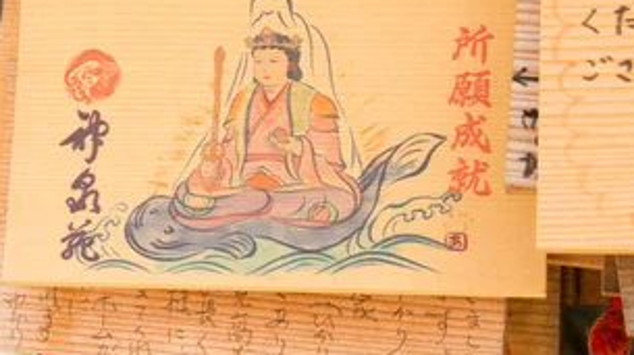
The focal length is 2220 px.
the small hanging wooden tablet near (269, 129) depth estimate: 0.571 meters
